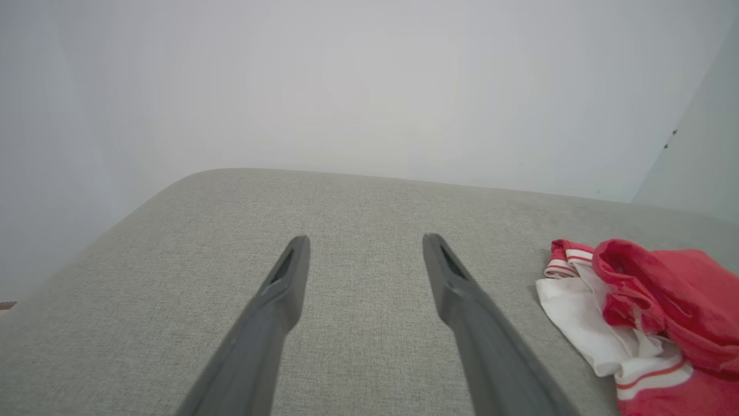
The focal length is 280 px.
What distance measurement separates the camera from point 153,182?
0.66 m

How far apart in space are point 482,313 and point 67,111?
0.82 metres

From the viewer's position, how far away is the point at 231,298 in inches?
9.68

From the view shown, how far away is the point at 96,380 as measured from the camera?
0.19 m

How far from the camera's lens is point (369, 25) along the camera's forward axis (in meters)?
0.50

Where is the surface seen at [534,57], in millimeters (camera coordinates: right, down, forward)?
(324, -276, 541)

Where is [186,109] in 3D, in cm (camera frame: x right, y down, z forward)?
(-37.4, -18.4, 57.2)

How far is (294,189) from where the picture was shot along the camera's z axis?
423 millimetres

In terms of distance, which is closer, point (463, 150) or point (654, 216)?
point (654, 216)

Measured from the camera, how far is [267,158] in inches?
25.00

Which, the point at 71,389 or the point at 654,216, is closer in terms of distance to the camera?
the point at 71,389

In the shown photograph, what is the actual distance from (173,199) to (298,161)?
286 millimetres

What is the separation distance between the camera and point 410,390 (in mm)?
194

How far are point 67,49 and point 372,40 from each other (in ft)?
1.89

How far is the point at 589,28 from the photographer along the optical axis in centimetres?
51.5

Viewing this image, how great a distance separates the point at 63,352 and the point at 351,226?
0.874 feet
